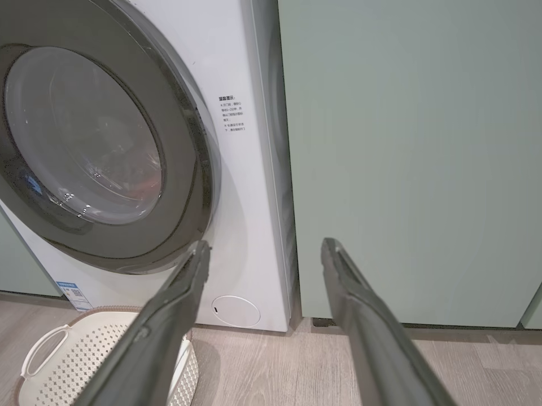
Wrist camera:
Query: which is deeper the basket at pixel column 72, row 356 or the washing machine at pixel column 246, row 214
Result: The basket is further.
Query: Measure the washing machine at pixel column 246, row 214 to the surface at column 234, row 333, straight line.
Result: The distance is about 36.4cm.
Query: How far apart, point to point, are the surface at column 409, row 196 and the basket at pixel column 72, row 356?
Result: Around 72.0cm, point to point.
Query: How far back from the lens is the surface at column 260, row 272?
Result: 53.4cm from the camera.
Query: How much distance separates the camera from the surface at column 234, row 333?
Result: Around 66.6cm.
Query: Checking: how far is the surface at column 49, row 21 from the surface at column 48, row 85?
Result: Close to 11.6cm.
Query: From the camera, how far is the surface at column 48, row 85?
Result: Around 42.4cm.
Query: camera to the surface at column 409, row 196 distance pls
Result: Close to 41.1cm.
